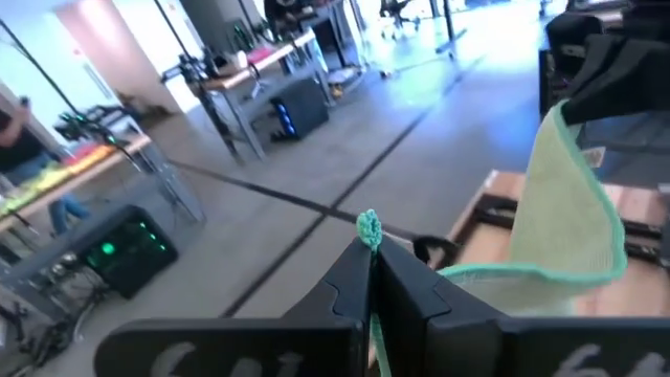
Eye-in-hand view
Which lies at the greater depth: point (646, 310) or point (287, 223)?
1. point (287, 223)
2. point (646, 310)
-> 1
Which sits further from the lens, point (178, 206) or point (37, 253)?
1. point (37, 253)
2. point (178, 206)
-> 2
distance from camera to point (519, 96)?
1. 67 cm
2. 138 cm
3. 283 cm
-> 3
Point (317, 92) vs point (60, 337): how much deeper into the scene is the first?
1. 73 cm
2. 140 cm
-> 2
